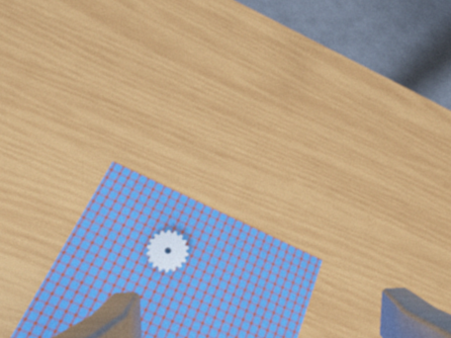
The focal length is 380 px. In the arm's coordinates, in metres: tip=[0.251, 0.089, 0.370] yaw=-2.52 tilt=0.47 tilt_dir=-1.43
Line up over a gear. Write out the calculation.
Gear: pixel (164, 258)
Where the gripper would land: (178, 306)
Error right in the picture ≈ -0.017 m
Error up in the picture ≈ 0.047 m
Picture right, in the arm's axes = (cos(yaw), sin(yaw)) = (cos(-2.52), sin(-2.52)) = (-0.813, -0.582)
Picture up, in the arm's axes = (-sin(yaw), cos(yaw)) = (0.582, -0.813)
Move = error right × picture right + error up × picture up = -0.017 × (-0.813, -0.582) + 0.047 × (0.582, -0.813) = (0.041, -0.028) m
Target = tip + move = (0.251, 0.089) + (0.041, -0.028) = (0.292, 0.061) m
Length of the move = √(0.041² + (-0.028)²) = 0.050 m
Lined up before moving (within 0.02 m)? 0.050 ≥ 0.02, so no
